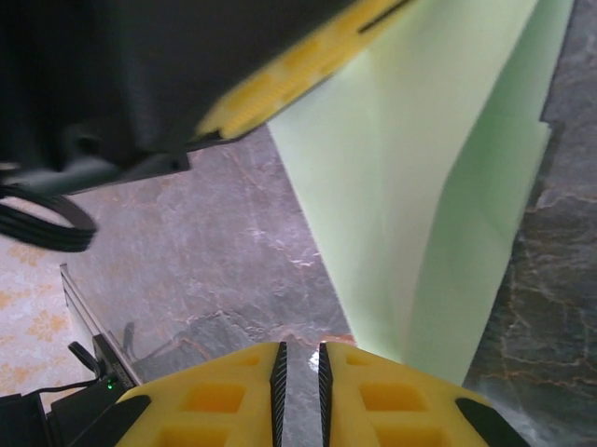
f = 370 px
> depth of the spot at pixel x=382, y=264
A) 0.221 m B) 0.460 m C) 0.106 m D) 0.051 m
C
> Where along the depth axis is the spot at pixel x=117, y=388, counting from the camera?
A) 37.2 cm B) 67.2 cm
A
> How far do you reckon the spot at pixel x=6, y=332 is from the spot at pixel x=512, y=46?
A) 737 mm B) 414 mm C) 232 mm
A
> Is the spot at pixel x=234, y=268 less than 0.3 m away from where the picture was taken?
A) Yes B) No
A
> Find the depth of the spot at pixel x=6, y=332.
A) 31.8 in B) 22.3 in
B
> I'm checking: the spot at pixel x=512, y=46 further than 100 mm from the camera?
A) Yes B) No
B
